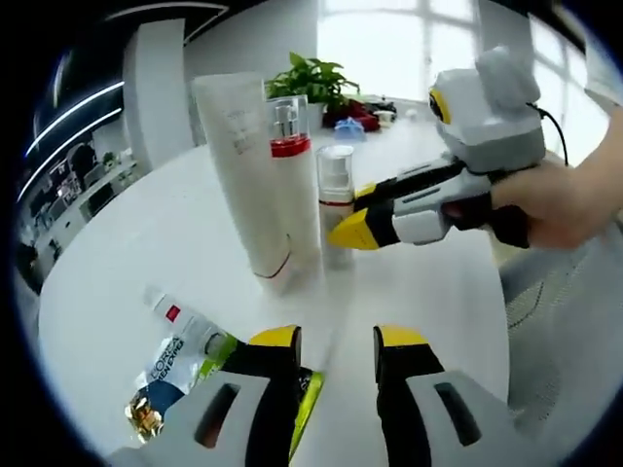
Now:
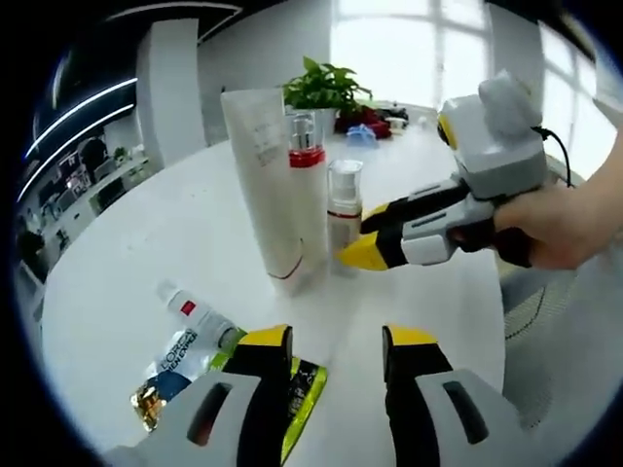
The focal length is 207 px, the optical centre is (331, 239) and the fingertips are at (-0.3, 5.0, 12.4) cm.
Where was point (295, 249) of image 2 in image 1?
[281, 245]
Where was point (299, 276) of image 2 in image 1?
[287, 275]
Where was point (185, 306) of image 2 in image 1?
[170, 311]
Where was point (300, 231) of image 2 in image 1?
[286, 225]
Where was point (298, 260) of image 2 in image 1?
[285, 257]
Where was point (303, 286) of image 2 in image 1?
[292, 285]
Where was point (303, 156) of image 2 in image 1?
[286, 144]
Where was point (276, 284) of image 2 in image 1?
[264, 284]
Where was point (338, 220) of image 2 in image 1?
[330, 209]
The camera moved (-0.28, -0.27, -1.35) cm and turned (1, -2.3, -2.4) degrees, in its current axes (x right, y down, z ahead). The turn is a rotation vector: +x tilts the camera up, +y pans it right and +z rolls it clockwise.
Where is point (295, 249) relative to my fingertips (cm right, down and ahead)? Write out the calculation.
In image 1: (281, 245)
Lens distortion: small
With the camera's turn undone = (281, 245) rotated by (-1, 2.3, 2.4) degrees = (289, 247)
Shift in x = 289 - 295 = -6 px, too small to triangulate
Estimated depth ~ 18.5 cm
Right of the camera = (x - centre x) * depth / focal length = (295 - 331) * 18.5 / 207 = -3.2 cm
Down from the camera = (y - centre y) * depth / focal length = (249 - 239) * 18.5 / 207 = 0.9 cm
Offset = (right, down, depth) - fingertips = (-3.2, 0.9, 18.5) - (-0.3, 5.0, 12.4) = (-2.9, -4.1, 6.1) cm
Would the fingertips close on that exact spot? no
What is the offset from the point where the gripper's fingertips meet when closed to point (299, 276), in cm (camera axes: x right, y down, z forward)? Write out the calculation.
In image 1: (287, 275)
Lens distortion: small
With the camera's turn undone = (287, 275) rotated by (-1, 2.3, 2.4) degrees = (294, 277)
Shift in x = 294 - 299 = -5 px, too small to triangulate
Estimated depth ~ 20.6 cm
Right of the camera ~ -3.3 cm
Down from the camera ~ 3.8 cm
Offset = (right, down, depth) - fingertips = (-3.3, 3.8, 20.6) - (-0.3, 5.0, 12.4) = (-3.0, -1.2, 8.2) cm
Would the fingertips close on that exact spot? no
